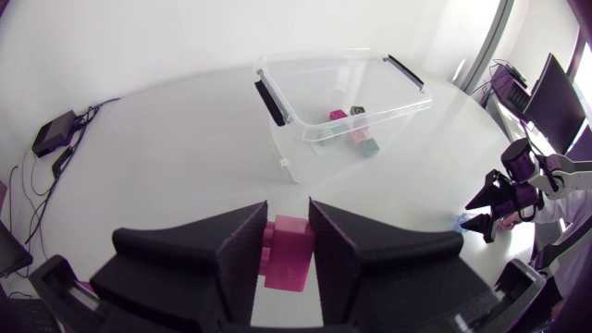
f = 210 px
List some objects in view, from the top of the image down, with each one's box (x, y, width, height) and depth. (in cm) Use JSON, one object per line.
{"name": "clear plastic storage box", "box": [255, 49, 177, 134], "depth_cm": 48.9}
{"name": "light blue object", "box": [331, 124, 19, 10], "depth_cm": 24.6}
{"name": "light blue object", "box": [358, 138, 21, 19], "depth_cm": 40.0}

